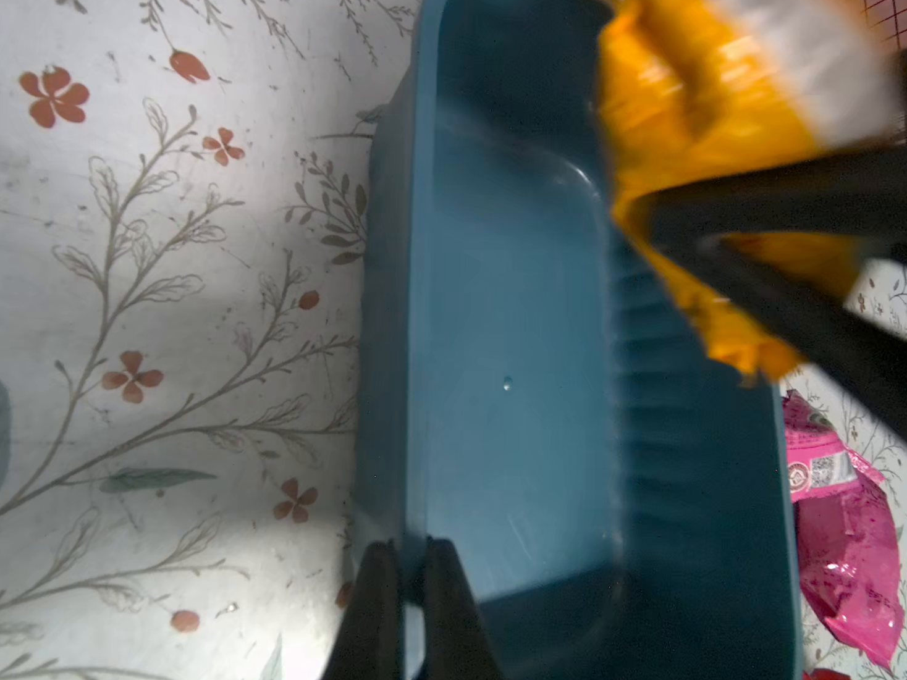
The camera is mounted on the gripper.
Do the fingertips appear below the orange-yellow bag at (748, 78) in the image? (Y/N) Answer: Y
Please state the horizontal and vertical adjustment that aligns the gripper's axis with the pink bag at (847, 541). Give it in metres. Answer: 0.27 m to the right, then 0.13 m down
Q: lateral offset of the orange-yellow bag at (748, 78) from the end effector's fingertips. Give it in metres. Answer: 0.07 m to the right
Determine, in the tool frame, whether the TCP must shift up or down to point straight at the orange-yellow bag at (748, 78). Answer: up
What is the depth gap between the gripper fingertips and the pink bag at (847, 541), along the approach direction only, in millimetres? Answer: 106 mm
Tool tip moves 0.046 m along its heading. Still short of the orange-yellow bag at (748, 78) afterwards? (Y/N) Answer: N
